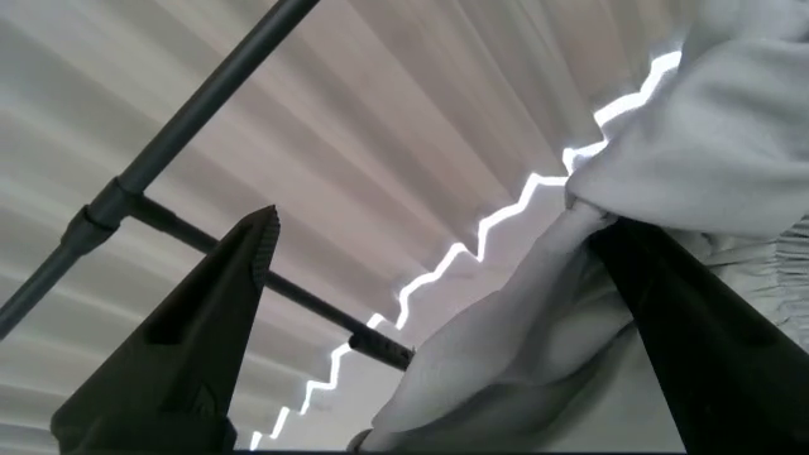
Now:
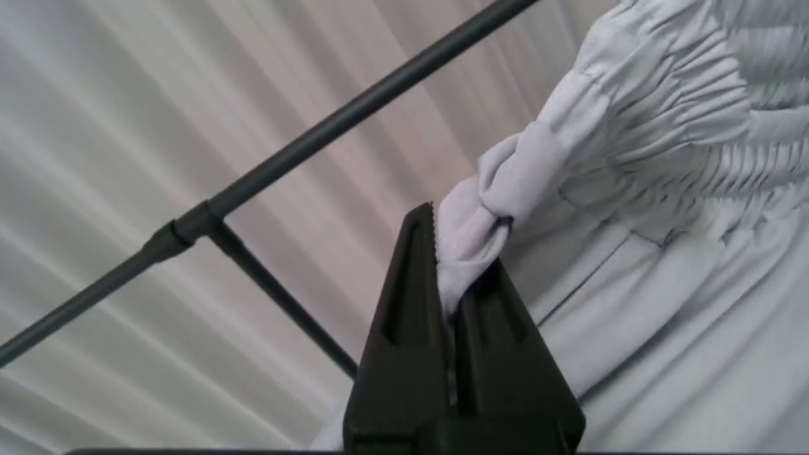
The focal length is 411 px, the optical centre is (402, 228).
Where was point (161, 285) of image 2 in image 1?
[115, 256]
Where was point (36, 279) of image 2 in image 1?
out of view
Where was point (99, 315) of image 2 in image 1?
[56, 299]
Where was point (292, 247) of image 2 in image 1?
[242, 191]
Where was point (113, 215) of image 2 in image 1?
[32, 195]
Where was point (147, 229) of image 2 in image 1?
[77, 203]
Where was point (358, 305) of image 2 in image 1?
[324, 236]
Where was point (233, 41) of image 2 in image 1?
out of view
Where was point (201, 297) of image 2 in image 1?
[160, 260]
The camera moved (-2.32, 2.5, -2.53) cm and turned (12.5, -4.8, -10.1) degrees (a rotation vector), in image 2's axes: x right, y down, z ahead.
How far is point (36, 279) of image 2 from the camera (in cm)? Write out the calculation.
Match in image 1: out of view, so can't triangulate
Depth by eye ~ 102.6 cm
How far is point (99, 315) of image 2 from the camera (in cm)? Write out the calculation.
Match in image 1: (56, 299)
Lens distortion: small
Without the rotation = (56, 299) rotated by (-12.5, 4.8, 10.1) degrees = (83, 328)
Parallax in x = 83 - 99 = -16 px
Pixels from centre = 83 - 402 = -319 px
Depth = (focal length * move right - pixels from centre * move ahead) / parallax = (411 * (-2.32) - (-319) * (-2.53)) / (-16) = (-953.52 - 807.07) / (-16) = -1760.59 / (-16) = 110.0 cm
